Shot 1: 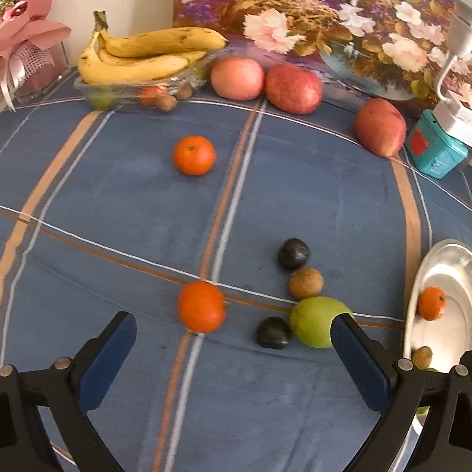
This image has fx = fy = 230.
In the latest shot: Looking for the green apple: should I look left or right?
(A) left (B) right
B
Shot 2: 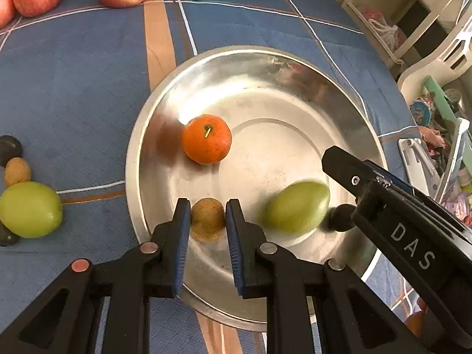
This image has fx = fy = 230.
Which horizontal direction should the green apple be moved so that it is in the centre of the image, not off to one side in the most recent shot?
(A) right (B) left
A
